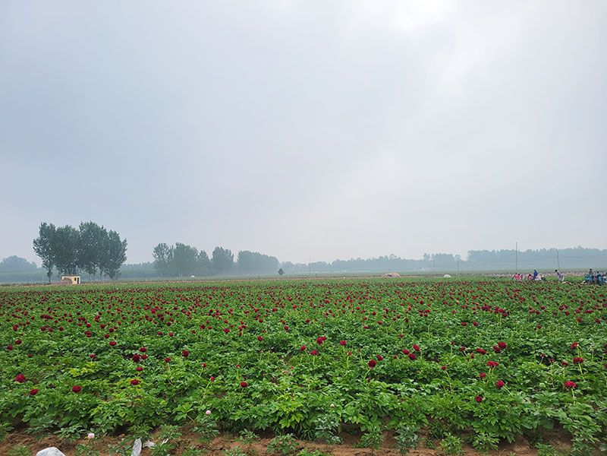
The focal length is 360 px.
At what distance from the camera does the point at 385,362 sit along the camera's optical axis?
20.6 feet

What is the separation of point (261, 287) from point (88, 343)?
19918mm

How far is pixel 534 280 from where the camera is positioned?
3186cm

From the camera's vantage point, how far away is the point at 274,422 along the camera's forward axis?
15.9ft

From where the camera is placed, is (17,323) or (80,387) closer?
(80,387)

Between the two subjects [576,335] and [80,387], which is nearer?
[80,387]

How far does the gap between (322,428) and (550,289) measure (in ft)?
61.9

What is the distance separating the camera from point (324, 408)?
4672mm

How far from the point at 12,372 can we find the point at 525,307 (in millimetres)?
15187

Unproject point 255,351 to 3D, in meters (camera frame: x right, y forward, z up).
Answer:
(-0.99, 7.29, -2.53)

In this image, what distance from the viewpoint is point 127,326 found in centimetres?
1030

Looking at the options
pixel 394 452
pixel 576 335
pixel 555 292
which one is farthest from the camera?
pixel 555 292

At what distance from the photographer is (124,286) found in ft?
118

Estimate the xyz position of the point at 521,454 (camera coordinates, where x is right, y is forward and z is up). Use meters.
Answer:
(2.60, 4.23, -2.70)

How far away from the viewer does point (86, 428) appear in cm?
471

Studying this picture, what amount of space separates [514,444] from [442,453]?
1.07 metres

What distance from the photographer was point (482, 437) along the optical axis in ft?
14.0

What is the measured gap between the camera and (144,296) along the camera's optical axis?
2077 cm

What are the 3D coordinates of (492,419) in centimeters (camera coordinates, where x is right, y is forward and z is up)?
(234, 441, -237)

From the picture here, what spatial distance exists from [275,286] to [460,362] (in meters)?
22.9

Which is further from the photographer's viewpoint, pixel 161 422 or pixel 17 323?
pixel 17 323

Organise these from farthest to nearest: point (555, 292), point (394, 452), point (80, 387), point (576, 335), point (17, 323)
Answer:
1. point (555, 292)
2. point (17, 323)
3. point (576, 335)
4. point (80, 387)
5. point (394, 452)

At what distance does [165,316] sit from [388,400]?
905cm
